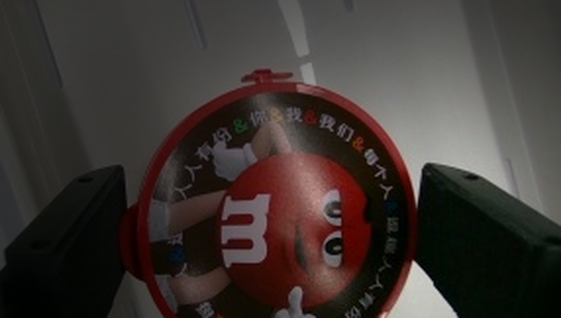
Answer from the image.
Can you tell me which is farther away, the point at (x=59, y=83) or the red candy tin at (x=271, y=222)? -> the point at (x=59, y=83)
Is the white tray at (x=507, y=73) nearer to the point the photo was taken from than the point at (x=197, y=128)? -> nope
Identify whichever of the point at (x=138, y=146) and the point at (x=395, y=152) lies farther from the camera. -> the point at (x=138, y=146)
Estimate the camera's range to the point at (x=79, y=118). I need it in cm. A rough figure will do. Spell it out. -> fifteen centimetres
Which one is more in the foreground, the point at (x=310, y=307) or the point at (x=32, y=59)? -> the point at (x=310, y=307)
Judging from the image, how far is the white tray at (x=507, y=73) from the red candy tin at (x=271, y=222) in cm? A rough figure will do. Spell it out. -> seventeen centimetres
